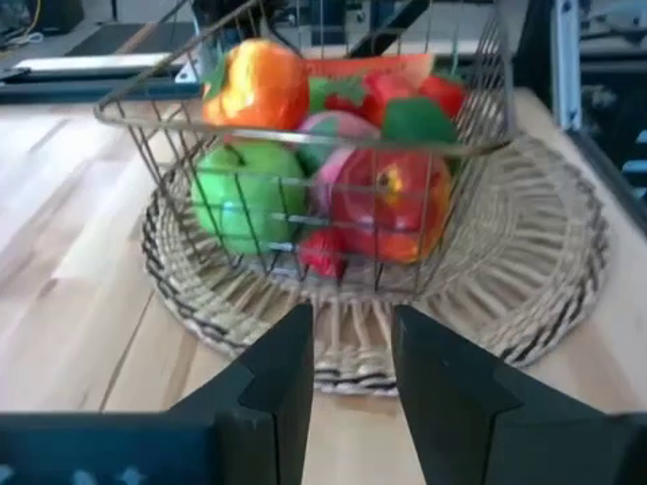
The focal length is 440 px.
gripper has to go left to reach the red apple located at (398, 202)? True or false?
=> False.
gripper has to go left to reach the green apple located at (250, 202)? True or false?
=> True.
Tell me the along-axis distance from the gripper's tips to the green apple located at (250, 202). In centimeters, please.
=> Approx. 16.7 centimeters.
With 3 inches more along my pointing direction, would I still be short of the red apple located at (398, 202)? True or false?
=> True.
